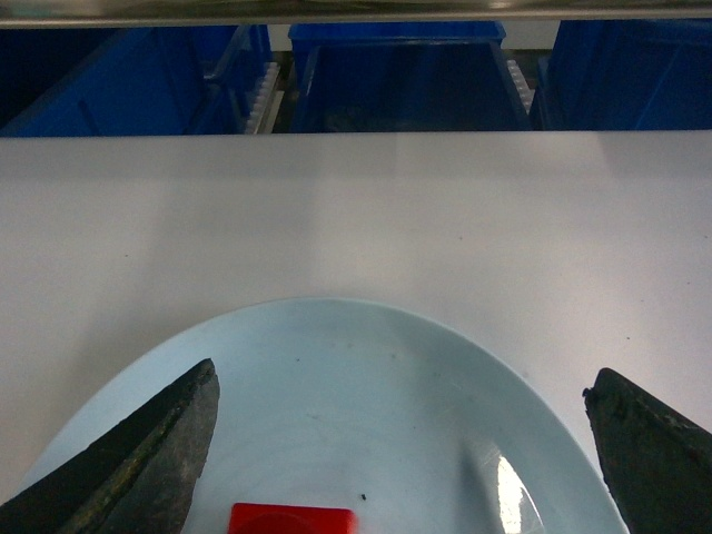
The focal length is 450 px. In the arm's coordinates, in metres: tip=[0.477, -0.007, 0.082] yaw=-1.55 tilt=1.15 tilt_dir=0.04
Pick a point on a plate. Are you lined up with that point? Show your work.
Plate: at (367, 401)
Spot straight below the gripper: (396, 448)
Offset right in the image ≈ -0.010 m
Offset up in the image ≈ 0.016 m
Image right, in the arm's axes = (cos(yaw), sin(yaw)) = (cos(-1.55), sin(-1.55)) = (0.021, -1.000)
Image up, in the arm's axes = (-sin(yaw), cos(yaw)) = (1.000, 0.021)
Move = offset right × image right + offset up × image up = -0.010 × (0.021, -1.000) + 0.016 × (1.000, 0.021) = (0.016, 0.010) m
Target = tip + move = (0.477, -0.007) + (0.016, 0.010) = (0.493, 0.003) m
Length of the move = √(0.016² + 0.010²) = 0.019 m
Lined up (within 0.02 m)? 0.019 < 0.02, so yes
